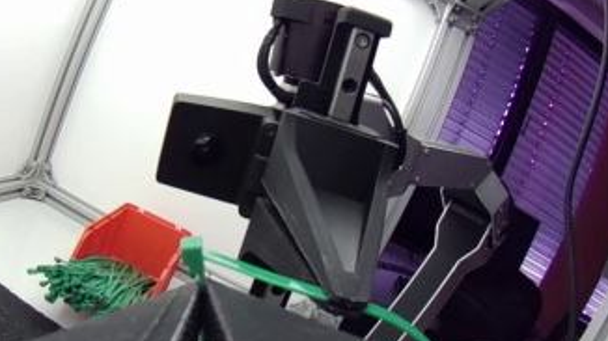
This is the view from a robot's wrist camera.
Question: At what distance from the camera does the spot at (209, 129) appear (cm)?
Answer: 19.5 centimetres

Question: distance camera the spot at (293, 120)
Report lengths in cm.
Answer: 16.1 centimetres

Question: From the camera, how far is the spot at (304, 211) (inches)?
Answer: 5.1 inches

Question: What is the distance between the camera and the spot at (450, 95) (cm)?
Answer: 80.3 centimetres

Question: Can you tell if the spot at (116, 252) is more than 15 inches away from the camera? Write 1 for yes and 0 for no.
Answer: 1

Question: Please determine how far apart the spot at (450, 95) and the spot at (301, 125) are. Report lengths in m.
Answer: 0.718 metres

